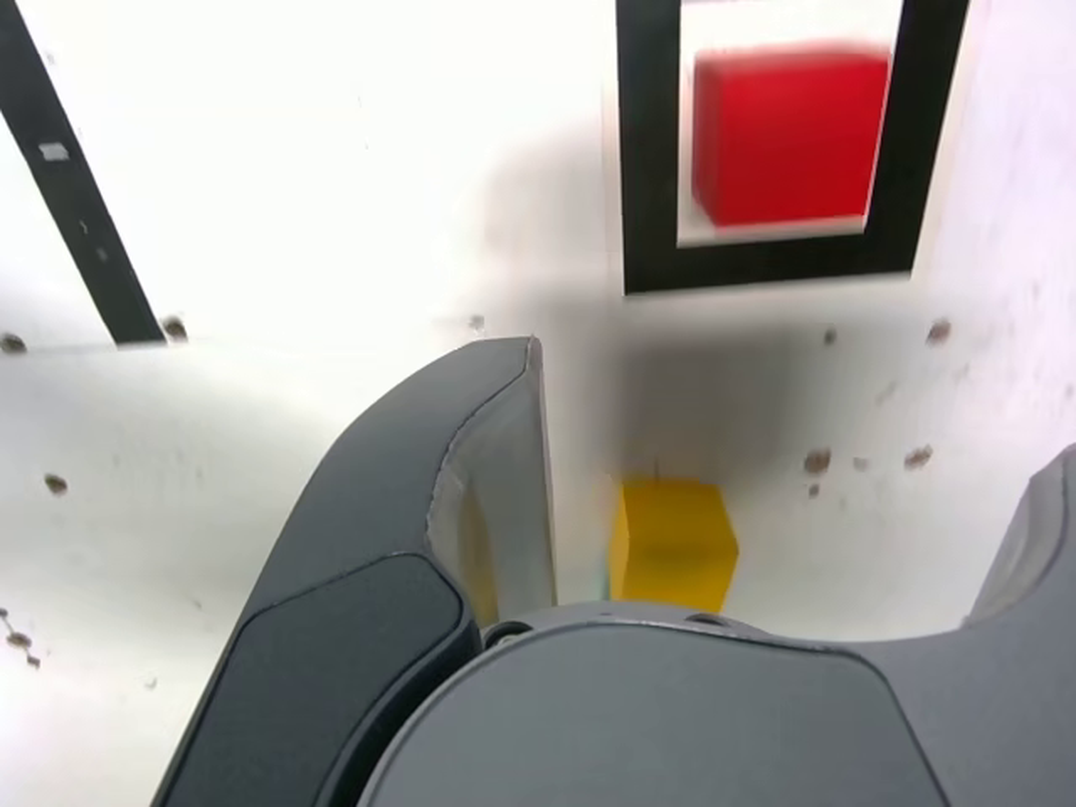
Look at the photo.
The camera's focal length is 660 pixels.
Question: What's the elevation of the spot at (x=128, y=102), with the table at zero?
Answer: 0.0cm

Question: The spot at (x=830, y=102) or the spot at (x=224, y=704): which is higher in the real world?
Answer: The spot at (x=224, y=704)

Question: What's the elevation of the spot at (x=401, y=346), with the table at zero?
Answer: 0.0cm

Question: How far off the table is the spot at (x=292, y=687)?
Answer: 17.7cm

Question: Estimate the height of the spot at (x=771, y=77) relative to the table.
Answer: 4.0cm

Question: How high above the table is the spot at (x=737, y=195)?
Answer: 4.1cm

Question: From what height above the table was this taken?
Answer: 21.6cm

